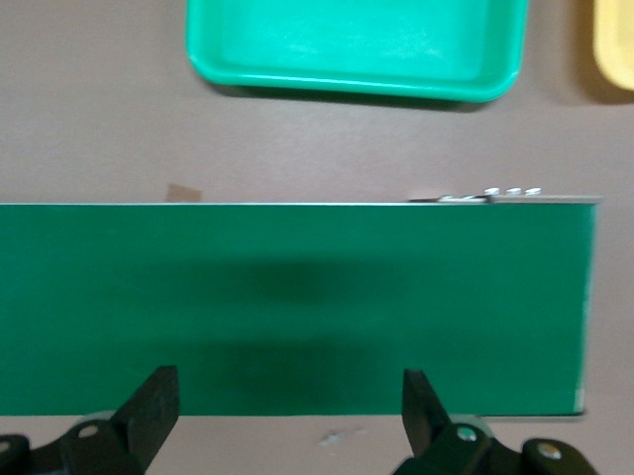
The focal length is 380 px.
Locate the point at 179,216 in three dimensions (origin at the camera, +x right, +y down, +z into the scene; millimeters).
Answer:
(-92, -15, 253)

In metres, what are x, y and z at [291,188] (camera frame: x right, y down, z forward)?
(-0.023, -0.042, 0.321)

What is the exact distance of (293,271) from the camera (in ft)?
0.845

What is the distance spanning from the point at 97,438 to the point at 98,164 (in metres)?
0.277

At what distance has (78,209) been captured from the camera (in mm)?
252

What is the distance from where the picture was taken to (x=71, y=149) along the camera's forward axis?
0.319 metres

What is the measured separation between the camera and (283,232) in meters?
0.255

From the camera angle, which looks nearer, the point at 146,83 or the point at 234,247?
the point at 234,247

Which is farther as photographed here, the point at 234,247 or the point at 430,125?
the point at 430,125

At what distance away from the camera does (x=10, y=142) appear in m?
0.318

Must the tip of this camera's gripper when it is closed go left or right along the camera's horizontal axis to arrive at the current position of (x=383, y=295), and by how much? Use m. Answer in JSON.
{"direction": "right", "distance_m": 0.054}

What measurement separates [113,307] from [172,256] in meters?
0.055

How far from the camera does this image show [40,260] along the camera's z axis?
0.255 m

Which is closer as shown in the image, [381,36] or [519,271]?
[519,271]

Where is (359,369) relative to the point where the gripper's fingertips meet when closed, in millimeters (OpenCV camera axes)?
(38, 31, 101)

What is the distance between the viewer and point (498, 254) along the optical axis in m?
0.258

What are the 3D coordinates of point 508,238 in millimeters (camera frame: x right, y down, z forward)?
(127, 0, 257)

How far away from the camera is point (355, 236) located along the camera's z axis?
0.255 meters

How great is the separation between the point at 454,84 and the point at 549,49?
0.088m

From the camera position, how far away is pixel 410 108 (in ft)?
1.030

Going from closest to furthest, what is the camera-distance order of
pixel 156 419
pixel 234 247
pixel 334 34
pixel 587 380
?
pixel 156 419 < pixel 234 247 < pixel 334 34 < pixel 587 380

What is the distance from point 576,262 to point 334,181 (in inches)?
7.31

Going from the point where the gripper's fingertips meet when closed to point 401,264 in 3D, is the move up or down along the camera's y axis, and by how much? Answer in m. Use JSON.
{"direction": "up", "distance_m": 0.042}

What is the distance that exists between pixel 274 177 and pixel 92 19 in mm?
194

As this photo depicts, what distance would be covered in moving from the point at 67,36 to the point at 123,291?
8.62 inches

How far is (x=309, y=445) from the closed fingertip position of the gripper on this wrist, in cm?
22.4

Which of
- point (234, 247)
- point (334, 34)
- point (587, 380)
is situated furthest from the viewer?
point (587, 380)
